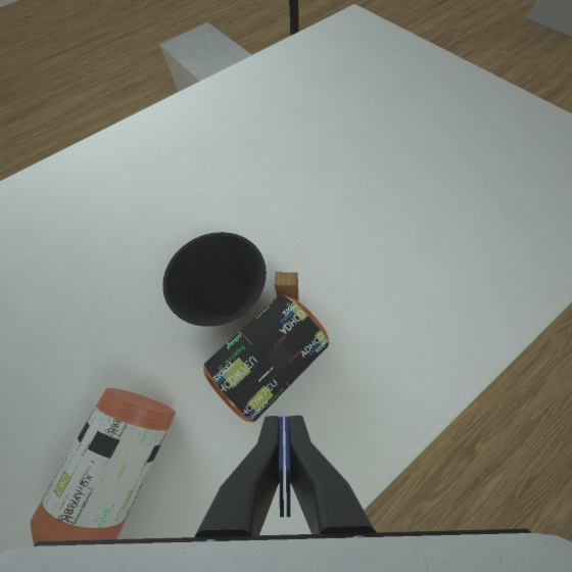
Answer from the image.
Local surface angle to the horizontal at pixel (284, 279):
1°
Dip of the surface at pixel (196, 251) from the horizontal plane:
66°
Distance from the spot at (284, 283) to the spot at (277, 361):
8.0 centimetres
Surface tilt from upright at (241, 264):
27°
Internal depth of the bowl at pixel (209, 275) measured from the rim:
5.0 centimetres
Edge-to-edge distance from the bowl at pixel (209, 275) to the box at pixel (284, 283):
1.0 centimetres
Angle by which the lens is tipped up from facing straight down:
24°
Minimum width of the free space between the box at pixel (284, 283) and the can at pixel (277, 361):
0.3 centimetres
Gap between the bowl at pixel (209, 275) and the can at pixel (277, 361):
1.0 centimetres
